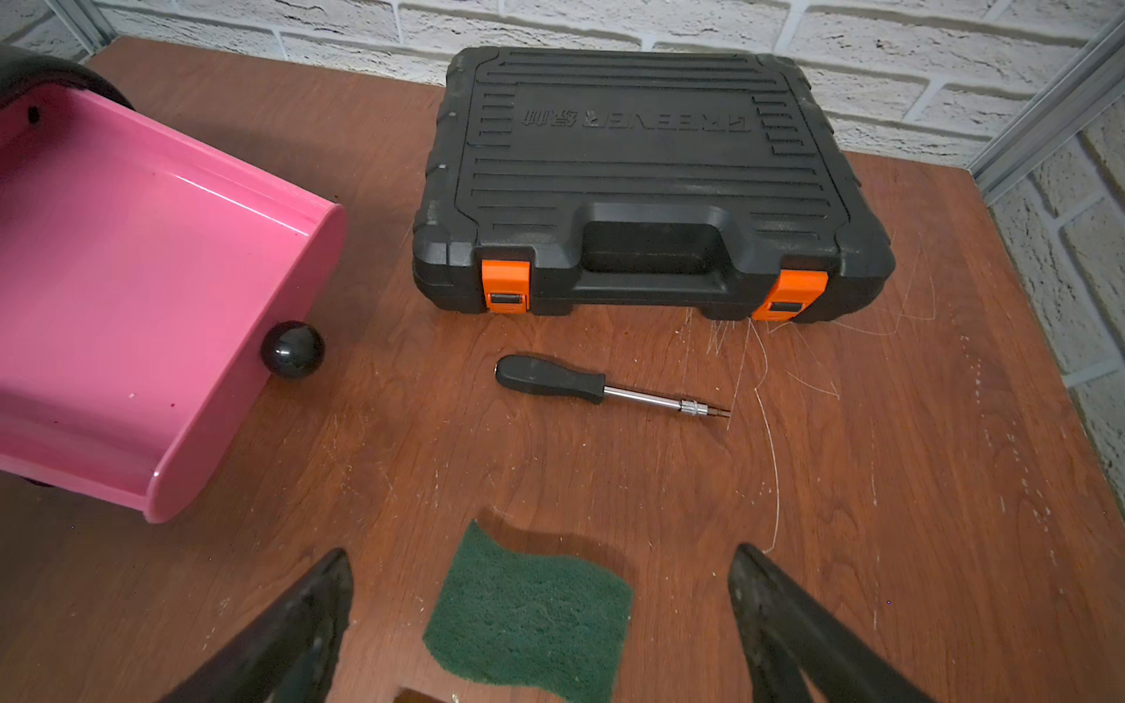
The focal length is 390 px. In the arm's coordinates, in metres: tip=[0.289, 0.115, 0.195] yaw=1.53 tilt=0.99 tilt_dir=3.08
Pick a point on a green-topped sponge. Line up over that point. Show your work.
Green-topped sponge: pixel (529, 621)
Spot straight below the gripper: (536, 582)
Gap right in the image: about -0.004 m
Gap up in the image: about -0.018 m
Image right, in the arm's axes = (cos(yaw), sin(yaw)) = (cos(1.53), sin(1.53)) = (0.041, 0.999)
Image up, in the arm's axes = (-sin(yaw), cos(yaw)) = (-0.999, 0.041)
Move = gap right * image right + gap up * image up = -0.004 * (0.041, 0.999) + (-0.018) * (-0.999, 0.041) = (0.018, -0.005) m
New position = tip + move = (0.289, 0.115) + (0.018, -0.005) = (0.307, 0.110) m
Distance to move = sqrt(0.018^2 + (-0.005)^2) = 0.019 m
Lined up to begin with (within 0.02 m)? 0.019 < 0.02, so yes
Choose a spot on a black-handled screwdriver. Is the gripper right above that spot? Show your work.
Black-handled screwdriver: pixel (537, 376)
Spot straight below the gripper: (536, 582)
Gap right in the image: about -0.002 m
Gap up in the image: about 0.129 m
Image right, in the arm's axes = (cos(yaw), sin(yaw)) = (cos(1.53), sin(1.53)) = (0.041, 0.999)
Image up, in the arm's axes = (-sin(yaw), cos(yaw)) = (-0.999, 0.041)
Move = gap right * image right + gap up * image up = -0.002 * (0.041, 0.999) + 0.129 * (-0.999, 0.041) = (-0.129, 0.003) m
New position = tip + move = (0.289, 0.115) + (-0.129, 0.003) = (0.160, 0.118) m
Distance to move = sqrt((-0.129)^2 + 0.003^2) = 0.129 m
Lined up (within 0.02 m)? 0.129 >= 0.02, so no
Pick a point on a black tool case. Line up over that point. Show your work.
Black tool case: pixel (654, 174)
Spot straight below the gripper: (536, 582)
Gap right in the image: about 0.091 m
Gap up in the image: about 0.269 m
Image right, in the arm's axes = (cos(yaw), sin(yaw)) = (cos(1.53), sin(1.53)) = (0.041, 0.999)
Image up, in the arm's axes = (-sin(yaw), cos(yaw)) = (-0.999, 0.041)
Move = gap right * image right + gap up * image up = 0.091 * (0.041, 0.999) + 0.269 * (-0.999, 0.041) = (-0.265, 0.102) m
New position = tip + move = (0.289, 0.115) + (-0.265, 0.102) = (0.024, 0.217) m
Distance to move = sqrt((-0.265)^2 + 0.102^2) = 0.284 m
Lined up to begin with (within 0.02 m)? 0.284 >= 0.02, so no
